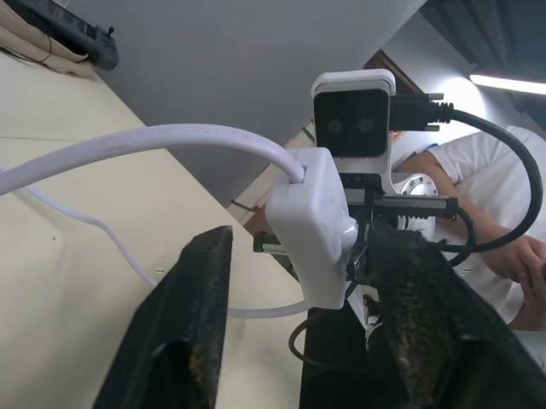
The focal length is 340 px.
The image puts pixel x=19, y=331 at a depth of 0.197 metres.
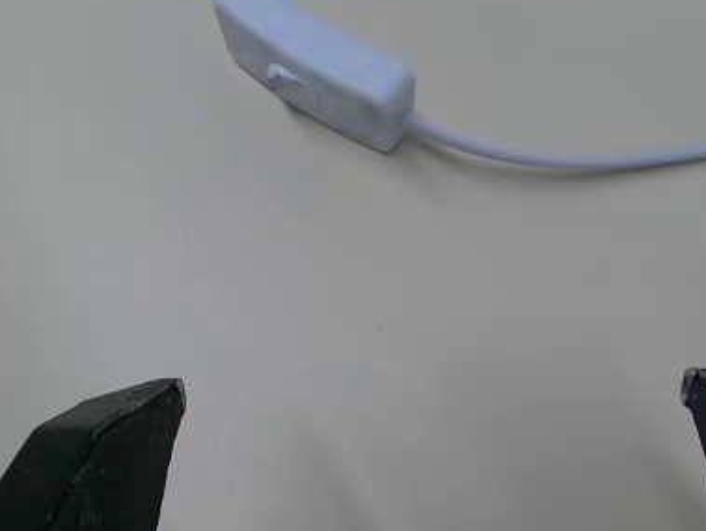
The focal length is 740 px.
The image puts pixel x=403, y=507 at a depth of 0.160 metres.
